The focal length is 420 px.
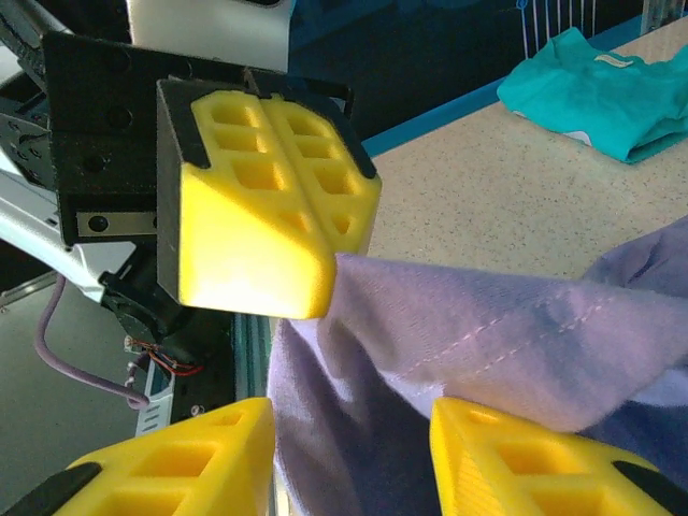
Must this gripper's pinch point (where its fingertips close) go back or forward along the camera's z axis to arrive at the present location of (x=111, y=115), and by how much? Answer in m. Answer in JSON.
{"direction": "forward", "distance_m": 0.027}

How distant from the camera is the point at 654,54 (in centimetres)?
56.0

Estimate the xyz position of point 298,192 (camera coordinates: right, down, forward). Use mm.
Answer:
(-10, -15, 93)

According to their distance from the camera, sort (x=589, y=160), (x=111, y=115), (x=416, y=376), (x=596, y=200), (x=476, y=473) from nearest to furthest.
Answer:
(x=476, y=473), (x=416, y=376), (x=111, y=115), (x=596, y=200), (x=589, y=160)

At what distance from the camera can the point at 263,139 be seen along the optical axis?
10.2 cm

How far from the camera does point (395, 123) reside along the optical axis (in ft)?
2.29

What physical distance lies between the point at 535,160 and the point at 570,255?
6.24 inches

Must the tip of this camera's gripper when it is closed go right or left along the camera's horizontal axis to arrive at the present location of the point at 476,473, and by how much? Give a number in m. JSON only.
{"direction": "right", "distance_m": 0.018}

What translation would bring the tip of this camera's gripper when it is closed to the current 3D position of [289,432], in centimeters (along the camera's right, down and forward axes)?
(-1.5, 0.6, 0.8)

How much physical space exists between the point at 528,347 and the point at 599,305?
1.3 centimetres

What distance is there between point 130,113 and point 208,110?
0.04 metres

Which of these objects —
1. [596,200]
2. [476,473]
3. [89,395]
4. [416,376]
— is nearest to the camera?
[476,473]

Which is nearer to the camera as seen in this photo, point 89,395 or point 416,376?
point 416,376

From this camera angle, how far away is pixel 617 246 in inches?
14.31

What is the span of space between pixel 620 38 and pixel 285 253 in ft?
2.65

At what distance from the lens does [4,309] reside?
74.3 centimetres

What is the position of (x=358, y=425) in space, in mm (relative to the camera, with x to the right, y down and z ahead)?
(3, 41, 105)

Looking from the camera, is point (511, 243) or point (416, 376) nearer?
point (416, 376)

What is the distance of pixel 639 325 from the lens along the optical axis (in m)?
0.07

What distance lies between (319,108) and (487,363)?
8.7 centimetres

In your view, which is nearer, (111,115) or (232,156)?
(232,156)

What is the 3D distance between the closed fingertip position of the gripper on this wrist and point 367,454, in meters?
0.02

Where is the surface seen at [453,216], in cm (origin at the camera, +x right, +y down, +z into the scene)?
(12.6, -5.3, 49.2)

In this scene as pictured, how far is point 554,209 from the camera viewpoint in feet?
1.46

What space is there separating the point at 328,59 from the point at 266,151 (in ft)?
1.90

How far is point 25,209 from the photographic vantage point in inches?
13.67

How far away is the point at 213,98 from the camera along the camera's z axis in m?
0.11
